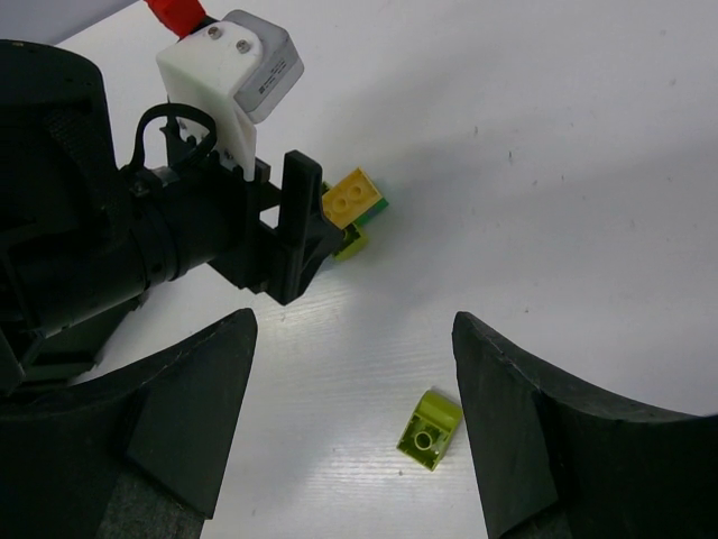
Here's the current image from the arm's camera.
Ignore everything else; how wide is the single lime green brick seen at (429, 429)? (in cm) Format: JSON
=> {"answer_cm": 3.5}
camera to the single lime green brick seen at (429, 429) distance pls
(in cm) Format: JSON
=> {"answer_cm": 33.3}
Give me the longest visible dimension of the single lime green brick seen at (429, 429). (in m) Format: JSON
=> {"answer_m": 0.055}
